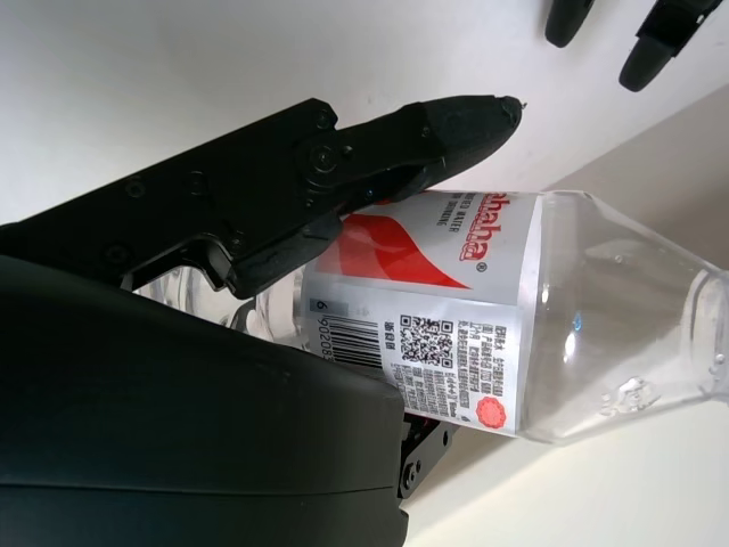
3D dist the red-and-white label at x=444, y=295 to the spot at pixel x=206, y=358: 48 mm
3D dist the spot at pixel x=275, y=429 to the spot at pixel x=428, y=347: 39 mm
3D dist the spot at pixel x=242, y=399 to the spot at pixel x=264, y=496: 15 mm
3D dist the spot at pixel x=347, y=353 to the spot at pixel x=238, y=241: 41 mm
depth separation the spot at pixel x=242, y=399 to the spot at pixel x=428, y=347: 32 mm
